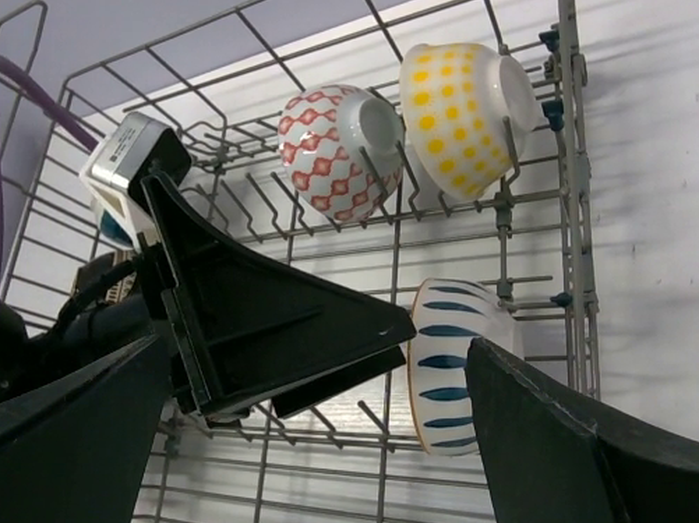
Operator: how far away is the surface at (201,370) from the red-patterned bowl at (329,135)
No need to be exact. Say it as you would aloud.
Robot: two hundred sixty-seven millimetres
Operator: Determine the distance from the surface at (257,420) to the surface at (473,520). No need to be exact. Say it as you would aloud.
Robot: two hundred twelve millimetres
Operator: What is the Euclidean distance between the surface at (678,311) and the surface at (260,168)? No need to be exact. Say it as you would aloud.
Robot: four hundred twenty millimetres
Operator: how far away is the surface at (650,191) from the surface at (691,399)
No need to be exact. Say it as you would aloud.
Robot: one hundred fifty-seven millimetres
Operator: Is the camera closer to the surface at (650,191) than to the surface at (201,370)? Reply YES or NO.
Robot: NO
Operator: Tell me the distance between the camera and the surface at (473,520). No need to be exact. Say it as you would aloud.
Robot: three hundred ninety-one millimetres
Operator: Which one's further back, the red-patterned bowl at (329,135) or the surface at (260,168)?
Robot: the surface at (260,168)
